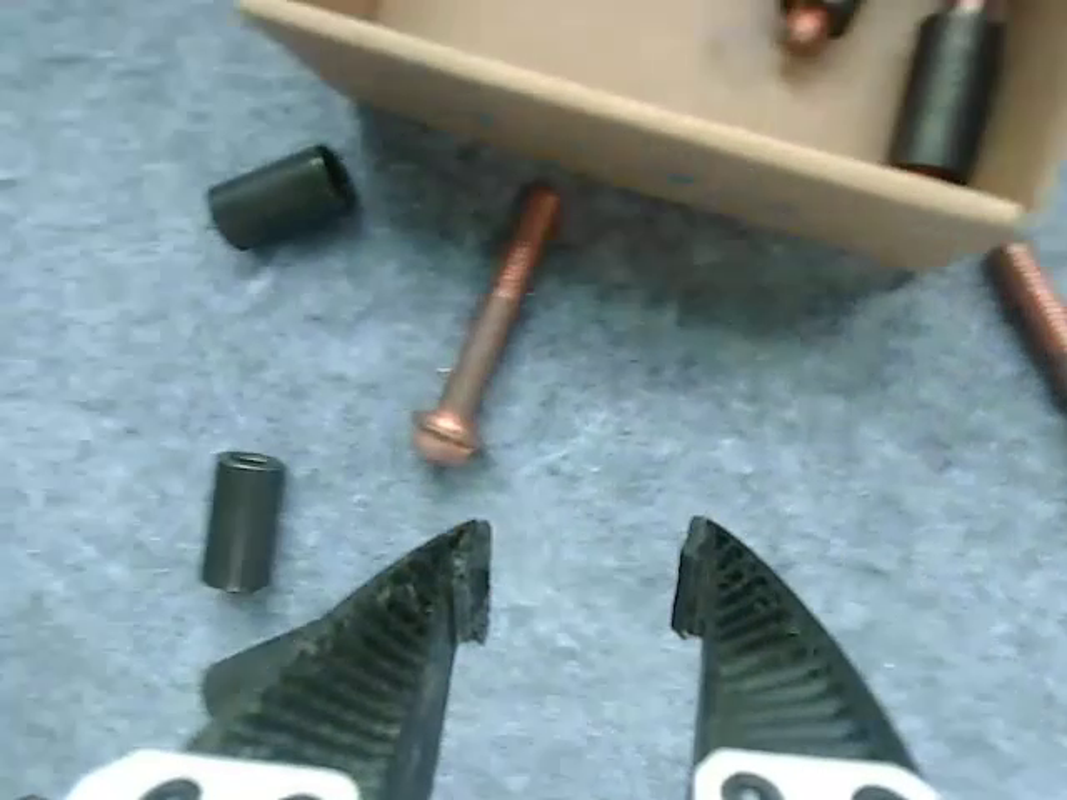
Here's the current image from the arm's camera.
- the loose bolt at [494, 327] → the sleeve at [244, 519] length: 8.2 centimeters
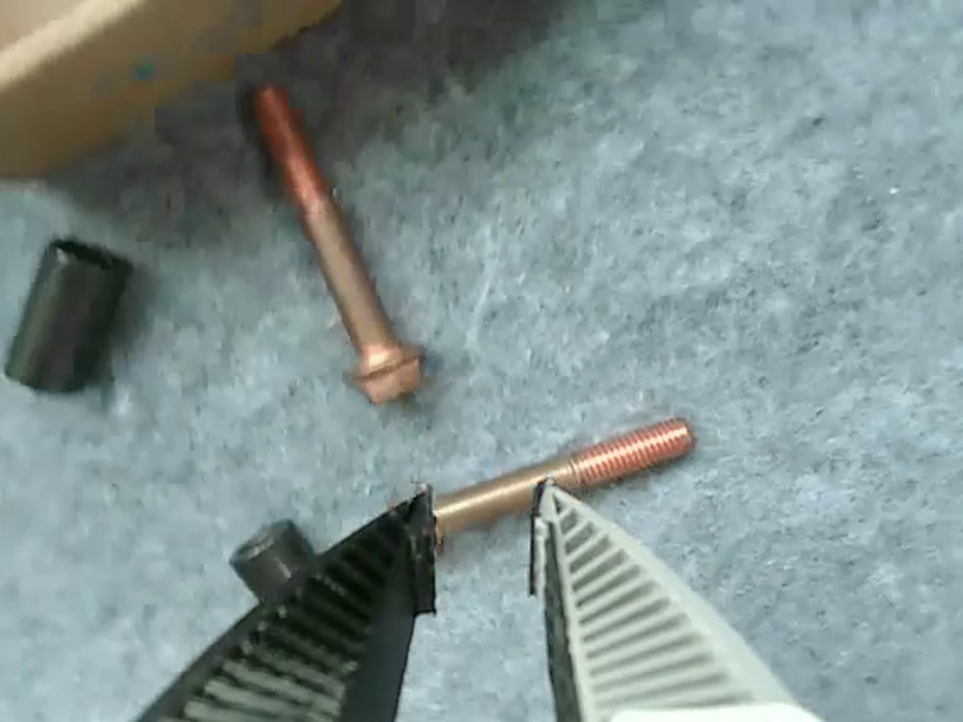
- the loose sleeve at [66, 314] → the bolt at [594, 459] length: 12.4 centimeters
